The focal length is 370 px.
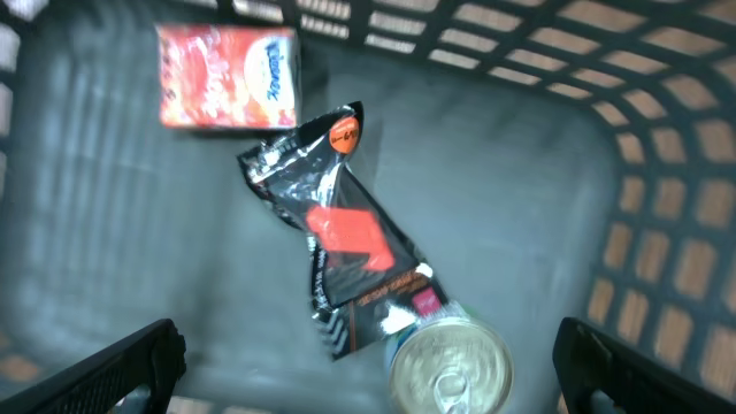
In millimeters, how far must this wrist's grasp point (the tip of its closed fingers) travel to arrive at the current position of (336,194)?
123

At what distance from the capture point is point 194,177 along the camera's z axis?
0.229 metres

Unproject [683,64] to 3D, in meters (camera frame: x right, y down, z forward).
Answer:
(0.131, -0.060, 0.154)

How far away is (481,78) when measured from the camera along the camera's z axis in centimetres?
22.2

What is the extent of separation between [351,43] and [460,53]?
6.2 centimetres

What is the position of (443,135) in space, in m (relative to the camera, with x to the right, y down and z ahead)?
(0.047, -0.045, 0.233)

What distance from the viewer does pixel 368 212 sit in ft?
0.703

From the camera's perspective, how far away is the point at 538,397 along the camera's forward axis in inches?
9.89

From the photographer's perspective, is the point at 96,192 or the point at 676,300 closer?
the point at 676,300

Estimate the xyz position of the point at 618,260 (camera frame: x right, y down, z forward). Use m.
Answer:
(0.149, 0.031, 0.221)

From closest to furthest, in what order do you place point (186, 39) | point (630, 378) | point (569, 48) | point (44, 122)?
point (630, 378) → point (569, 48) → point (186, 39) → point (44, 122)

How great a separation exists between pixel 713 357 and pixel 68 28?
373 mm

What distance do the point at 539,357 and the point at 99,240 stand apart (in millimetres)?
298

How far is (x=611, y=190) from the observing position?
9.19 inches

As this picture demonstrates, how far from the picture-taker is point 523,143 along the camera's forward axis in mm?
236

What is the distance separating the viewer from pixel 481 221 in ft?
0.793

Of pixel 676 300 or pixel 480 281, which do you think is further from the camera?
pixel 480 281

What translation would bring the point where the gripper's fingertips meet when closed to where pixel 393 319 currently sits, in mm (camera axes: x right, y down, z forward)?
(16, 32, 126)

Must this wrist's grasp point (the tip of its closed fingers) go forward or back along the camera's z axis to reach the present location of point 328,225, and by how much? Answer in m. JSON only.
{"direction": "forward", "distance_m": 0.116}

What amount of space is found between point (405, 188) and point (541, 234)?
3.76 inches

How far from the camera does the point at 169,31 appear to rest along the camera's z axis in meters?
0.190

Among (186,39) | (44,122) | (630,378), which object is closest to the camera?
(630,378)

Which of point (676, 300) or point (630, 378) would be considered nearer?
point (630, 378)

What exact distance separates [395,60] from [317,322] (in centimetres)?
16.6

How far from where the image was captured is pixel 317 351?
244mm

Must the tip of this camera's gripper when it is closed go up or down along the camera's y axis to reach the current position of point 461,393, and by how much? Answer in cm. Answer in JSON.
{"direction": "down", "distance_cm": 7.8}

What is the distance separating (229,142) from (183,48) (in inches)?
2.23
